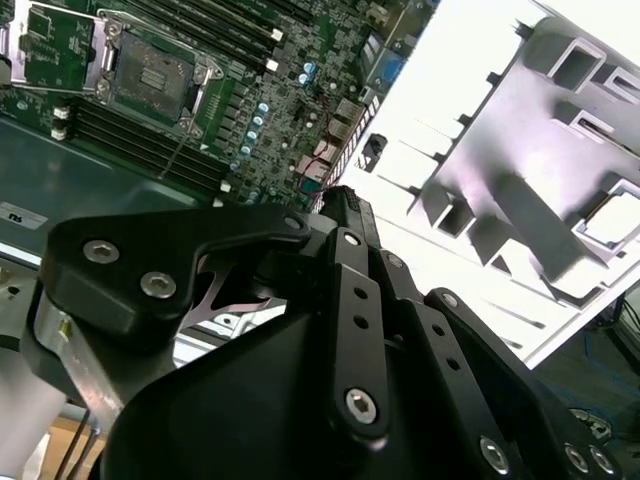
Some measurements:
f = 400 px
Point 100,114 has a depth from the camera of 34.0 cm.
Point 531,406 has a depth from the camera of 9.0 cm.
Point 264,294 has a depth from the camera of 11.1 cm.
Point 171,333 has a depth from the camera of 7.5 cm.
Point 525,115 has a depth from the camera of 34.2 cm.
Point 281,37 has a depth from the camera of 29.7 cm.
